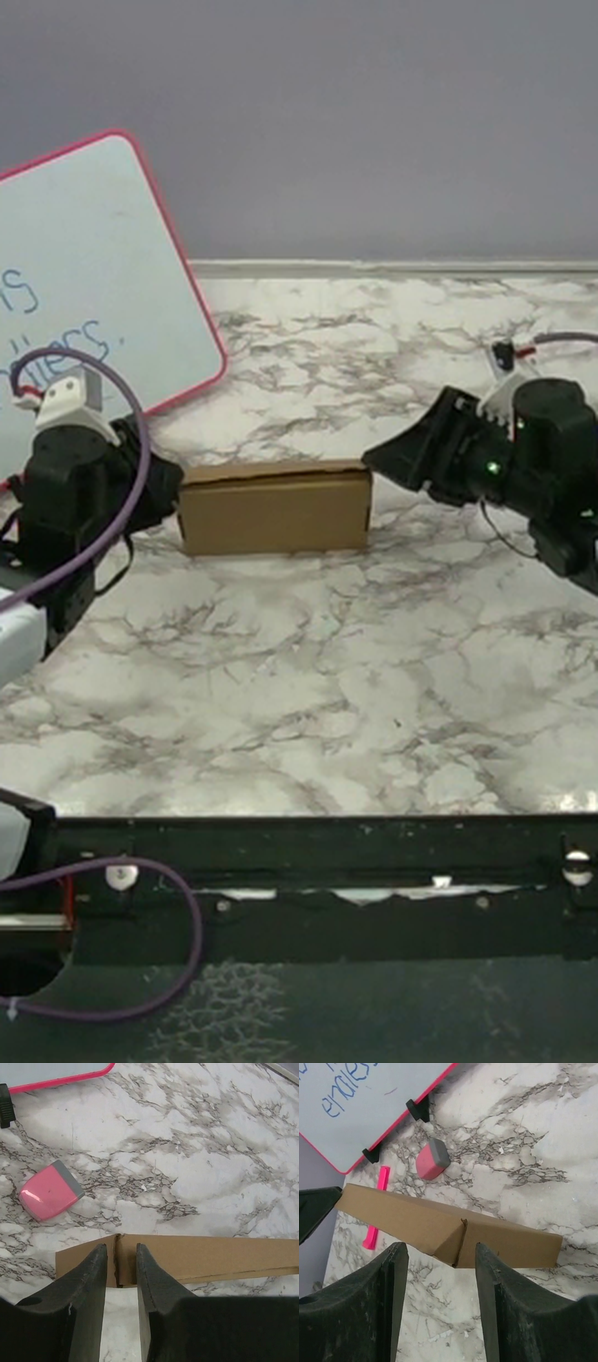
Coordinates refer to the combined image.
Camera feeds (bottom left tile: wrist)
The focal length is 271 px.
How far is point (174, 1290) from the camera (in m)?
0.083
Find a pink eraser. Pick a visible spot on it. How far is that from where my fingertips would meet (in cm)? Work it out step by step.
Where the fingertips would meet: at (120, 1249), depth: about 14.9 cm
Pink eraser: at (50, 1190), depth: about 24.9 cm
Ahead = object depth - fingertip depth = 24.9 - 14.9 = 10.0 cm
Right of the fingertips: about -7.0 cm
Down from the fingertips: about -4.2 cm
Total distance = sqrt(ahead^2 + right^2 + down^2) = sqrt(10.0^2 + (-7.0)^2 + (-4.2)^2) = 12.9 cm
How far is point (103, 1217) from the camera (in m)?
0.296
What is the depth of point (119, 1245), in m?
0.147
